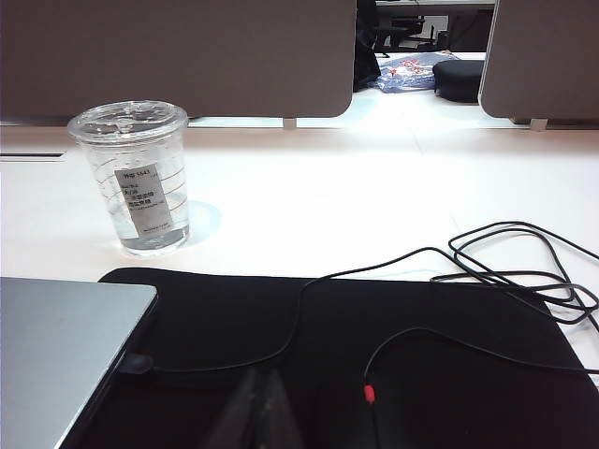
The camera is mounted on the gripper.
What's the distance to the laptop at <56, 347> from the camera position? Measure in centimeters. Just the number.
27.3
What's the range from the camera to the black mat at <394, 337>? Measure in centimeters. Just the number.
29.9
Is it more than 100cm from the camera to the point at <288, 95>? Write 1 for yes and 0 for no.
0
